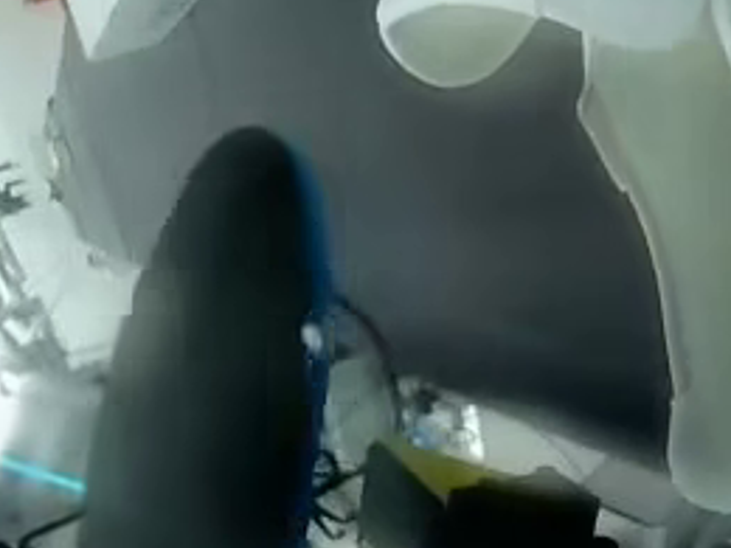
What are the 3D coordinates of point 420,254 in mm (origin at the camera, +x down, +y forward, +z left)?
(-14, 431, -40)

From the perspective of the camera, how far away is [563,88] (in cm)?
26.8

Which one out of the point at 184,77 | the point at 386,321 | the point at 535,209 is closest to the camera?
the point at 535,209

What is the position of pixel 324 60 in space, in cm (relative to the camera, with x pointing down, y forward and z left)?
(-15.8, 42.7, 2.5)

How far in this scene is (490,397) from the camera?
0.421 m

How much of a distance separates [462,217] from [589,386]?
0.131 meters

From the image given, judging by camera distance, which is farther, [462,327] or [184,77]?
[184,77]

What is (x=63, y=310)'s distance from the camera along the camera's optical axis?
152.12 inches

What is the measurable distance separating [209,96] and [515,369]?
0.468 m

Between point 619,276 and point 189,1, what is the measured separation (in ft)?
1.627

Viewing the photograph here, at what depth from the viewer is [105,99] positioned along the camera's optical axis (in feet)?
3.776

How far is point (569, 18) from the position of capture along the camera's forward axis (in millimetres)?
84

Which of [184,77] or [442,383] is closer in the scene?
[442,383]

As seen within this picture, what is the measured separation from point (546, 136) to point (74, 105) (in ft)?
5.311

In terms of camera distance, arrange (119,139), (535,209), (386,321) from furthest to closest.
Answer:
(119,139) → (386,321) → (535,209)

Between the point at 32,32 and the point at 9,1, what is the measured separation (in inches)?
13.63

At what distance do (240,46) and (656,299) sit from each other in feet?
1.425

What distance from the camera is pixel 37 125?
3862 mm

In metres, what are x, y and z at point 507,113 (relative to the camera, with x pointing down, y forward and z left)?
(-0.082, 0.306, -0.080)

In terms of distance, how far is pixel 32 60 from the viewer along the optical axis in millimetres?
3831

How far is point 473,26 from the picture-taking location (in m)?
0.112

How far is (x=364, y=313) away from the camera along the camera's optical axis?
544mm

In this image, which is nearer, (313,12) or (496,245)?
(496,245)
